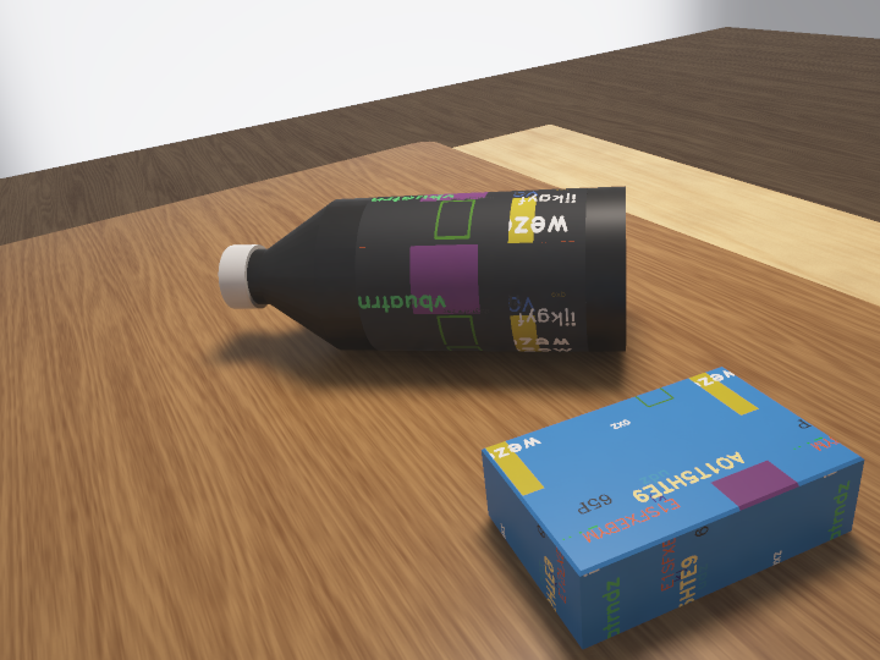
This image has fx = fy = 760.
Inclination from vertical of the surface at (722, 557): 0 deg
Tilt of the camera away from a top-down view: 62 deg
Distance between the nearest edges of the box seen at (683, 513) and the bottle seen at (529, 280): 4cm
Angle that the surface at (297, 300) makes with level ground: 88 deg
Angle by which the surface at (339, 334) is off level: 66 deg
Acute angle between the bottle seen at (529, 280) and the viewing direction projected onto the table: 75 deg
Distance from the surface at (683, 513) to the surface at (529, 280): 12cm
